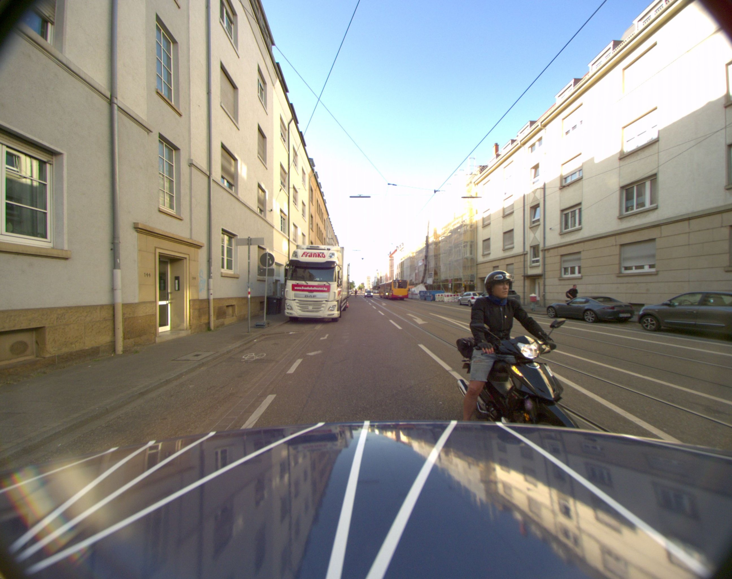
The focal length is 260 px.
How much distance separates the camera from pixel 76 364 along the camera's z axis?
4.80 metres

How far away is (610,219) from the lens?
1491 cm

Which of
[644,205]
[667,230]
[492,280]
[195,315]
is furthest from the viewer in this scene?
[492,280]

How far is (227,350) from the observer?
22.4 feet

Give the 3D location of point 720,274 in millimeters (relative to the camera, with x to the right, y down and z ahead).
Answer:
(14287, -707, 10404)

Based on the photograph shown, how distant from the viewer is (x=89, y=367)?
198 inches

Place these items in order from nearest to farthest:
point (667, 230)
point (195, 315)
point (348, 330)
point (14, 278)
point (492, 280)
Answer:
1. point (14, 278)
2. point (195, 315)
3. point (348, 330)
4. point (667, 230)
5. point (492, 280)

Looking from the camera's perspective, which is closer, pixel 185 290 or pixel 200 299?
pixel 185 290

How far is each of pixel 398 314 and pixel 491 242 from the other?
17350mm

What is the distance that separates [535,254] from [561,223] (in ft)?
13.6

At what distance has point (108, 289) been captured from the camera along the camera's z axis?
541cm

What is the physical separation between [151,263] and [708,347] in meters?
15.7

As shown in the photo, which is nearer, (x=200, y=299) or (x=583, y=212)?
(x=200, y=299)

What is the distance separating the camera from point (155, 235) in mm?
6614

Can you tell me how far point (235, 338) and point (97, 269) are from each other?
384cm

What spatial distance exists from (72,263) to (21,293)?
91 centimetres

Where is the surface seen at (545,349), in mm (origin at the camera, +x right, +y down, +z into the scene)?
(1588, 513, 2296)

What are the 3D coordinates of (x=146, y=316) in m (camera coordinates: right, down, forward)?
(-5.52, 0.61, 6.42)

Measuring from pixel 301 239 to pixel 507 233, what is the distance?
20202 millimetres

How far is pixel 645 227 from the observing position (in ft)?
42.7

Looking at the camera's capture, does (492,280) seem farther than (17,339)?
Yes

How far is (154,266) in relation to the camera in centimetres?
669

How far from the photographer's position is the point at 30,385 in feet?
13.5
